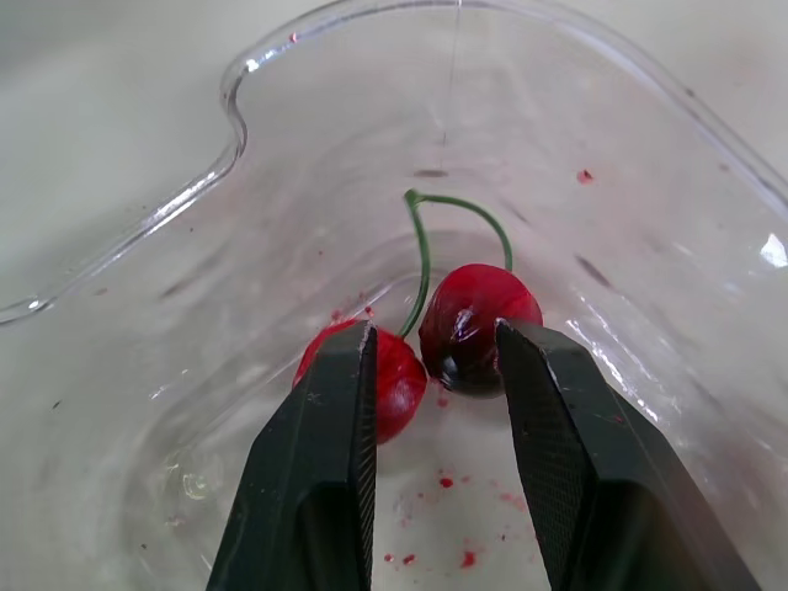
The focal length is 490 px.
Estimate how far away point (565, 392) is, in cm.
6.7
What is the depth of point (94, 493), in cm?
12.9
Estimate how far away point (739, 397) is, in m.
0.121
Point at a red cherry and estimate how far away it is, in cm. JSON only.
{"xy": [477, 294], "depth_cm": 11.1}
